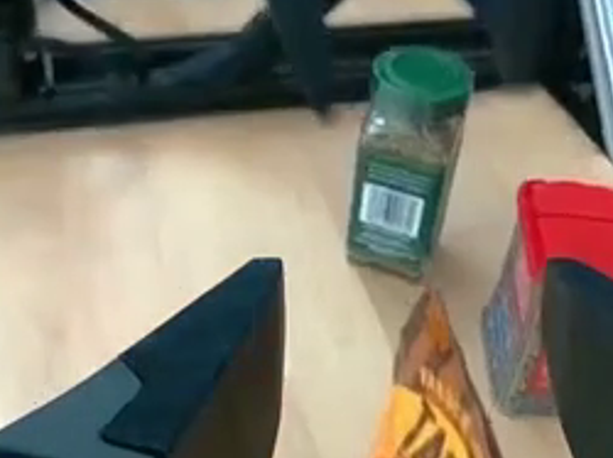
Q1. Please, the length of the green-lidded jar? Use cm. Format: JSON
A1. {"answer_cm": 10.8}

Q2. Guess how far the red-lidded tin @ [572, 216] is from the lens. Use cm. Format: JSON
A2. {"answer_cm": 31.9}

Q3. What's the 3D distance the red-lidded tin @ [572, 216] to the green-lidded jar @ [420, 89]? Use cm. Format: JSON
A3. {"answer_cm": 8.2}

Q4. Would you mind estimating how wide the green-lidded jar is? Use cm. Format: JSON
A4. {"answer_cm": 4.3}

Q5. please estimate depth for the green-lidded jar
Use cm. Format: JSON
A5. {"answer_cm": 34.0}

